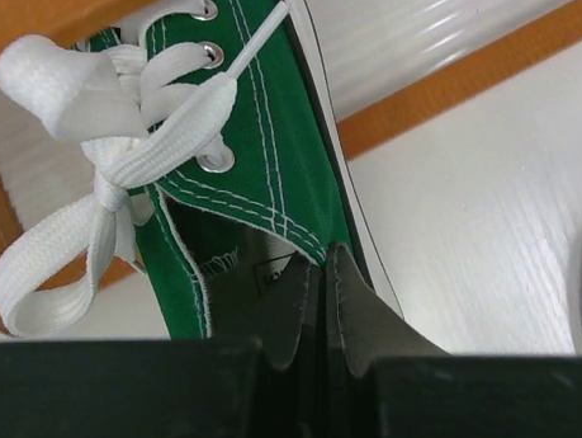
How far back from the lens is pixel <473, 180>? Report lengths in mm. Approximately 259mm.
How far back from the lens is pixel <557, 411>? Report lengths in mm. Approximately 31mm.
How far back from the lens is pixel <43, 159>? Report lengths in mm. Approximately 284mm.
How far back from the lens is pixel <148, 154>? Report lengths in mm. Approximately 124mm.
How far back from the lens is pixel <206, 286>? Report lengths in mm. Approximately 145mm.
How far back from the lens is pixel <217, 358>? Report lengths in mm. Approximately 34mm.
